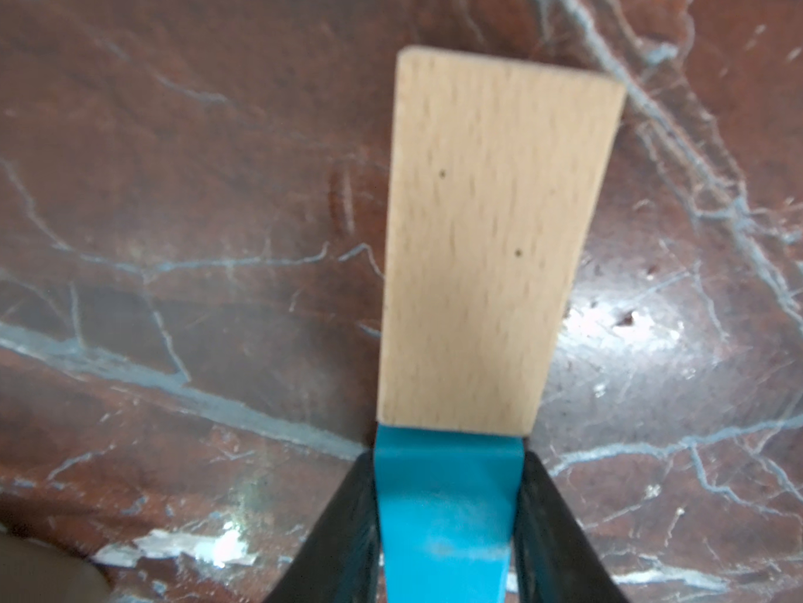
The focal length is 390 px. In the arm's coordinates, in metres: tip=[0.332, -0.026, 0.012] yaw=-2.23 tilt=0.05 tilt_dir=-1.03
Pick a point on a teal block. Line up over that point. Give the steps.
Teal block: pixel (445, 508)
Where the gripper would land: (448, 473)
Gap right in the picture ~ -0.001 m
Gap up in the picture ~ 0.004 m
Picture right, in the arm's axes = (cos(yaw), sin(yaw)) = (cos(-2.23), sin(-2.23)) = (-0.612, -0.790)
Picture up, in the arm's axes = (-sin(yaw), cos(yaw)) = (0.790, -0.612)
Move = gap right * picture right + gap up * picture up = -0.001 * (-0.612, -0.790) + 0.004 * (0.790, -0.612) = (0.004, -0.002) m
New position = tip + move = (0.332, -0.026) + (0.004, -0.002) = (0.336, -0.028) m
Length of the move = sqrt(0.004**2 + (-0.002)**2) = 0.004 m
Lined up before the move (within 0.02 m)? 0.004 < 0.02, so yes
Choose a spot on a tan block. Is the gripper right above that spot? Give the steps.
Tan block: pixel (495, 235)
Where the gripper would land: (448, 473)
Gap right in the picture ~ 0.007 m
Gap up in the picture ~ 0.063 m
Picture right, in the arm's axes = (cos(yaw), sin(yaw)) = (cos(-2.23), sin(-2.23)) = (-0.612, -0.790)
Picture up, in the arm's axes = (-sin(yaw), cos(yaw)) = (0.790, -0.612)
Move = gap right * picture right + gap up * picture up = 0.007 * (-0.612, -0.790) + 0.063 * (0.790, -0.612) = (0.045, -0.044) m
New position = tip + move = (0.332, -0.026) + (0.045, -0.044) = (0.377, -0.070) m
Length of the move = sqrt(0.045**2 + (-0.044)**2) = 0.063 m
Lined up (within 0.02 m)? 0.063 >= 0.02, so no
